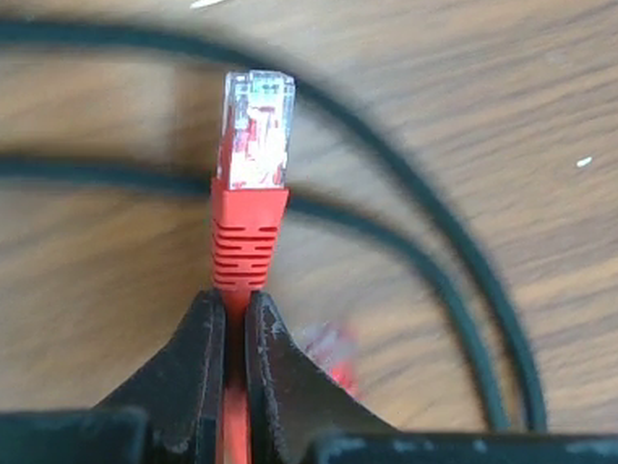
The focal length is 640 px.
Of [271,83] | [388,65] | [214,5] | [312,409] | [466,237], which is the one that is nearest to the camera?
[312,409]

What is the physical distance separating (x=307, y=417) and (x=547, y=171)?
0.412 ft

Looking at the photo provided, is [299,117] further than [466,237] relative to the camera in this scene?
No

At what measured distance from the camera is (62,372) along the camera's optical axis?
0.149 metres

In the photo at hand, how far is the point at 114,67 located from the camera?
0.127 metres

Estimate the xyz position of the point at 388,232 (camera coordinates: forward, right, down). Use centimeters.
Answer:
(16.9, 2.0, 0.0)

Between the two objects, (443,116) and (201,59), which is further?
(443,116)

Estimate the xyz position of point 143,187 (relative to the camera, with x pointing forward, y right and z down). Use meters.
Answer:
(0.138, -0.037, -0.010)

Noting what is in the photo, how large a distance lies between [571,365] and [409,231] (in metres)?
0.088

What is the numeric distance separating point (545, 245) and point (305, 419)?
0.433 ft

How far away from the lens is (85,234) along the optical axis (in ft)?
0.453

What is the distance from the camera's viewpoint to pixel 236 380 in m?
0.130

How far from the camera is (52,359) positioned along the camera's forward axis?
0.481 ft

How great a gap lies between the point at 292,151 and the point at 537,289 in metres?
0.094

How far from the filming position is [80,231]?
0.451 feet

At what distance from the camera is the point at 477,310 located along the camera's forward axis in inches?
7.59

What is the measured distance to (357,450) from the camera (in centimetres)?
3.4

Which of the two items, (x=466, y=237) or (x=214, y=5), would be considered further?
(x=466, y=237)

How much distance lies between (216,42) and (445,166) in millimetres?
68

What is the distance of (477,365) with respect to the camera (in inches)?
7.89

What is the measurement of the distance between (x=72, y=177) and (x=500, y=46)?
10.6cm

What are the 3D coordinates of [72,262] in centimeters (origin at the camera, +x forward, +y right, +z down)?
(13.9, -5.3, 0.7)

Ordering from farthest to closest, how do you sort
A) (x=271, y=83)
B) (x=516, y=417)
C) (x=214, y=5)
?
(x=516, y=417) > (x=214, y=5) > (x=271, y=83)
